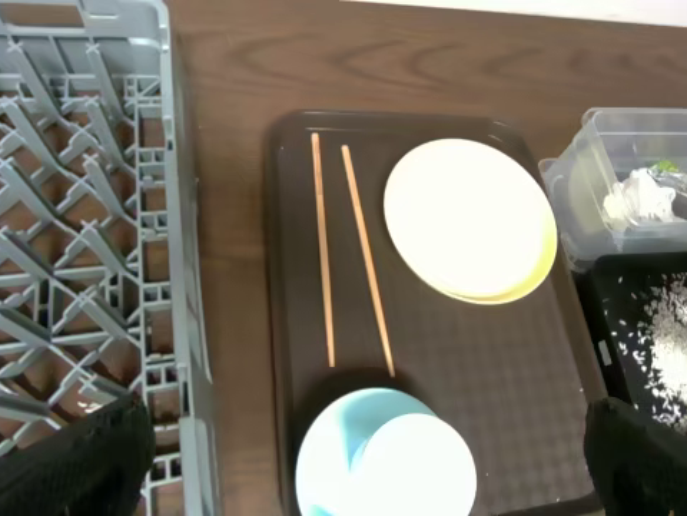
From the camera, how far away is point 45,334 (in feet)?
1.14

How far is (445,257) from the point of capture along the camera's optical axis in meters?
0.46

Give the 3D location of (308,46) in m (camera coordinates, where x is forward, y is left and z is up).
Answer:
(0.542, 0.040, 0.245)

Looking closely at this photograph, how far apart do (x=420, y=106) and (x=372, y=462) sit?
0.40 meters

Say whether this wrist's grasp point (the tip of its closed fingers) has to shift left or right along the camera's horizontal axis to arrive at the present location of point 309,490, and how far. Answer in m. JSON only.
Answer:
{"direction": "left", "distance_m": 0.026}

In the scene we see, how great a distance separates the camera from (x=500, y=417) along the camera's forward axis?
40.5 centimetres

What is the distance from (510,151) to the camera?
1.718 feet

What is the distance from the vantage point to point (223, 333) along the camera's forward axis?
397mm

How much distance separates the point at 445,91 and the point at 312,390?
0.38 m

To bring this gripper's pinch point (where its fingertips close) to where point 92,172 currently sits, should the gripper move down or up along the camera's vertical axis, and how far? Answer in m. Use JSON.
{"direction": "up", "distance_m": 0.097}

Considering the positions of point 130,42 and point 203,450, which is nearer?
point 203,450

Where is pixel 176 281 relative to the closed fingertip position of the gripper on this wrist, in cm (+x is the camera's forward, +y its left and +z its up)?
(21.3, 11.2, 1.8)

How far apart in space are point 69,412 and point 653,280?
56.6cm

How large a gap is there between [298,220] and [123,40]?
0.23m

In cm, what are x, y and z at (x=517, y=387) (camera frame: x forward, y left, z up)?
(41.8, -16.0, -11.9)

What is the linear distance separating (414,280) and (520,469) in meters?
0.19

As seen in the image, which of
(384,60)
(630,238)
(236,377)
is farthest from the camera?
(384,60)

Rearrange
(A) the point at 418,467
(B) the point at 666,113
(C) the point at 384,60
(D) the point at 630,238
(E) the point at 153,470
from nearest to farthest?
(A) the point at 418,467 → (E) the point at 153,470 → (D) the point at 630,238 → (B) the point at 666,113 → (C) the point at 384,60

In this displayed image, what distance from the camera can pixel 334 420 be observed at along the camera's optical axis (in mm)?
338

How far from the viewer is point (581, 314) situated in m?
0.45

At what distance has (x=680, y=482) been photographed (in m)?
0.06

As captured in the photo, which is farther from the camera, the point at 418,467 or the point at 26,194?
the point at 26,194

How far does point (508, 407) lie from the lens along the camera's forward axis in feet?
1.34

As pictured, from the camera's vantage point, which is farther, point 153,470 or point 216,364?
point 216,364

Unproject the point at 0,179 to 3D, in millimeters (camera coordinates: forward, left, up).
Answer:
(402, 288, 66)

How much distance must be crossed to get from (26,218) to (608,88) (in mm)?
687

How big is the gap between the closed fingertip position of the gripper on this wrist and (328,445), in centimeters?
25.6
